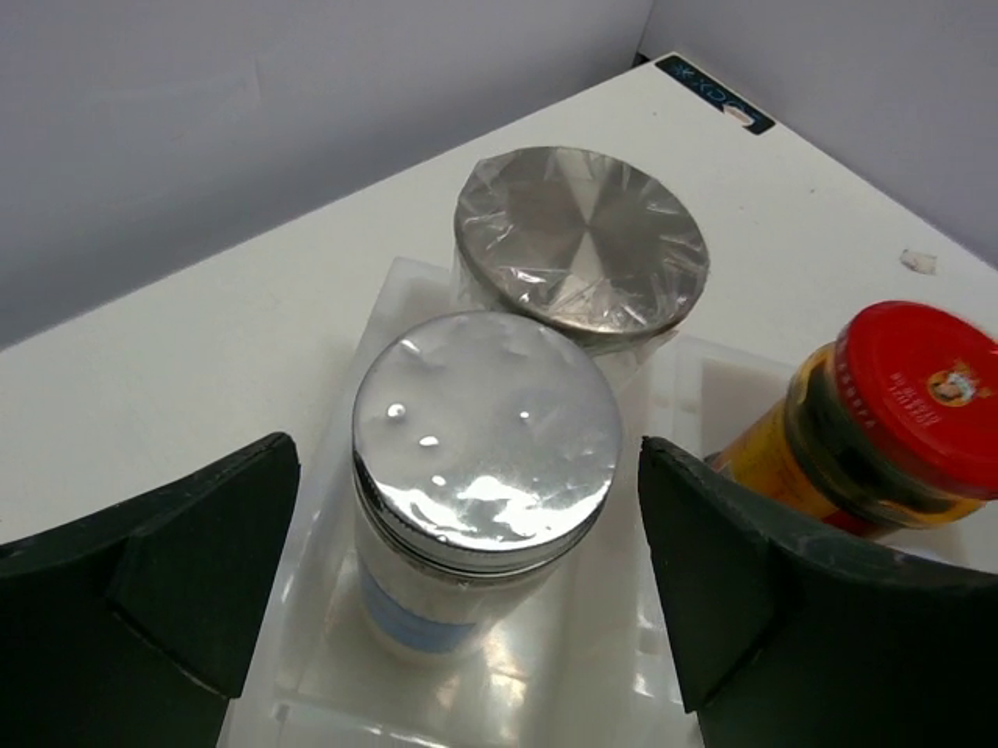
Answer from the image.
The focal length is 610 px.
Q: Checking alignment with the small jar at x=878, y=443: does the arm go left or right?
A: right
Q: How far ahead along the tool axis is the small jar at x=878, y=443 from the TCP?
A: 14 mm
